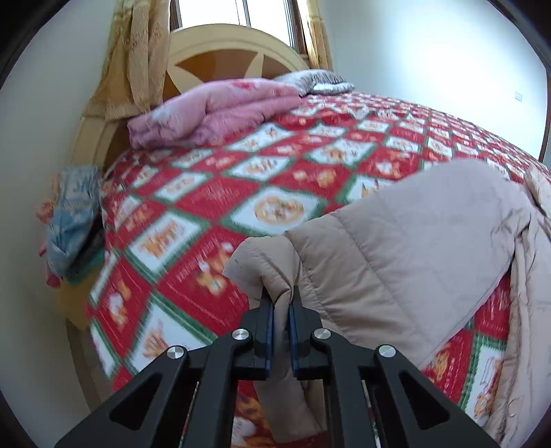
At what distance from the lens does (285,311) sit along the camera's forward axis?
9.9cm

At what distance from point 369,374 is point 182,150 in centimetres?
59.4

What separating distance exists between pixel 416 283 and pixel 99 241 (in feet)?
2.602

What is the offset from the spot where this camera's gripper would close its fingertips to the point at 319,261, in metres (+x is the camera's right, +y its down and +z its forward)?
(0.028, -0.019, 0.009)

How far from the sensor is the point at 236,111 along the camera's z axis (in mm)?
498

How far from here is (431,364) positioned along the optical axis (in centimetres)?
9.8

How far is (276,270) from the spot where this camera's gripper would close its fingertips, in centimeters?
2.7

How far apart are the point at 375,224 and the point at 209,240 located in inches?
6.26

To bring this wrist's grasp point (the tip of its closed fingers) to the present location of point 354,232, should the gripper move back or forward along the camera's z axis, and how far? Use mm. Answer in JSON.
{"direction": "forward", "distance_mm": 22}

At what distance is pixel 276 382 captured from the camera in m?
0.090

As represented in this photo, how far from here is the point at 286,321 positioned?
97mm

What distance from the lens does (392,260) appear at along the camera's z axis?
0.454 feet

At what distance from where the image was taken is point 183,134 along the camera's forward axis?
0.461m

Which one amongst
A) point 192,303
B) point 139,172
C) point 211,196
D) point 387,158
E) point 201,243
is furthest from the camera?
point 139,172

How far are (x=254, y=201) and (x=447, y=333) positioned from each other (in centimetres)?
24.0

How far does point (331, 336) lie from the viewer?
0.245ft

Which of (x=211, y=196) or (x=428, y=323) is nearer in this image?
(x=428, y=323)

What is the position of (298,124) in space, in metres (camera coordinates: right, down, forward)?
(0.054, -0.304, 0.514)

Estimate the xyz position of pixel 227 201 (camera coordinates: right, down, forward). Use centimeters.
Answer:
(-6.4, -4.7, 26.3)

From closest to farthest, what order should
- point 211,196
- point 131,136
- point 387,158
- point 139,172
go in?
point 211,196 → point 387,158 → point 139,172 → point 131,136

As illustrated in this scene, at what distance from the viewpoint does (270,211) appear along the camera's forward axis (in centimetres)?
23.7

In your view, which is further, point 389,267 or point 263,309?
point 389,267

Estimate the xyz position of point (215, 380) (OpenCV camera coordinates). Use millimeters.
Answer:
(-19, 44, 52)

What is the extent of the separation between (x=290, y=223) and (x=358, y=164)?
0.183 meters

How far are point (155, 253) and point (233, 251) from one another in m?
0.094

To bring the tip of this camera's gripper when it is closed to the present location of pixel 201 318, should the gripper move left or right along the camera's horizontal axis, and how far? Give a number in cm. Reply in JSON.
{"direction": "left", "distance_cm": 6.0}

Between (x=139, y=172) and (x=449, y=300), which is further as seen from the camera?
(x=139, y=172)
